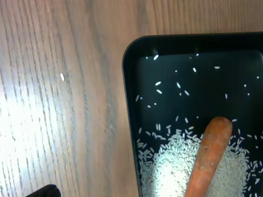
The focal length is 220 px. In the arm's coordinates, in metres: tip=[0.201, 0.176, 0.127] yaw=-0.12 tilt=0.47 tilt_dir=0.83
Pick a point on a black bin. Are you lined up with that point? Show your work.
Black bin: at (145, 79)
Where the gripper would land: (122, 140)
Gap right in the picture ≈ 0.023 m
Gap up in the picture ≈ 0.065 m
Picture right, in the arm's axes = (cos(yaw), sin(yaw)) = (cos(-0.12), sin(-0.12)) = (0.993, -0.120)
Picture up, in the arm's axes = (-sin(yaw), cos(yaw)) = (0.120, 0.993)
Move = gap right × picture right + gap up × picture up = 0.023 × (0.993, -0.120) + 0.065 × (0.120, 0.993) = (0.031, 0.062) m
Target = tip + move = (0.201, 0.176) + (0.031, 0.062) = (0.232, 0.238) m
Length of the move = √(0.031² + 0.062²) = 0.069 m
Lined up (within 0.02 m)? 0.069 ≥ 0.02, so no
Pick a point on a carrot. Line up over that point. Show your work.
Carrot: at (204, 170)
Where the gripper would land: (122, 140)
Gap right in the picture ≈ 0.082 m
Gap up in the picture ≈ -0.030 m
Picture right, in the arm's axes = (cos(yaw), sin(yaw)) = (cos(-0.12), sin(-0.12)) = (0.993, -0.120)
Picture up, in the arm's axes = (-sin(yaw), cos(yaw)) = (0.120, 0.993)
Move = gap right × picture right + gap up × picture up = 0.082 × (0.993, -0.120) + (-0.030) × (0.120, 0.993) = (0.078, -0.040) m
Target = tip + move = (0.201, 0.176) + (0.078, -0.040) = (0.279, 0.136) m
Length of the move = √(0.078² + (-0.040)²) = 0.088 m
Lined up to begin with (within 0.02 m)? 0.088 ≥ 0.02, so no
